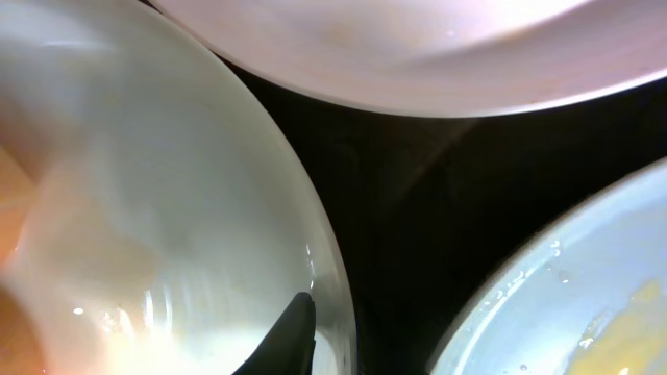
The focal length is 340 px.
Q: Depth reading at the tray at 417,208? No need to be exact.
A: About 9 centimeters.
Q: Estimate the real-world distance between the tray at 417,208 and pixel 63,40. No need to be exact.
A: About 11 centimeters.
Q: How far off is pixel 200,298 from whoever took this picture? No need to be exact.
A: About 11 centimeters.
